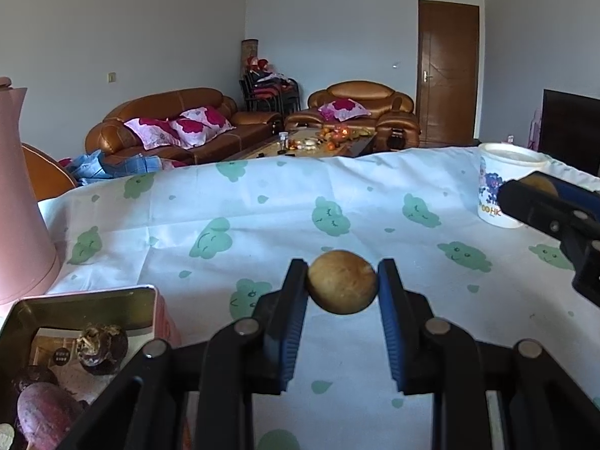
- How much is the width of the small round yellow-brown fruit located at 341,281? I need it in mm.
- 25 millimeters.
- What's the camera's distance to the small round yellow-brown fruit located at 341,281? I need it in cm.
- 10.4 centimeters.
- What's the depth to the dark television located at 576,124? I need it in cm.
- 127.9 centimeters.
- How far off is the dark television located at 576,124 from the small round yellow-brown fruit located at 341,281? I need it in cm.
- 176.8 centimeters.
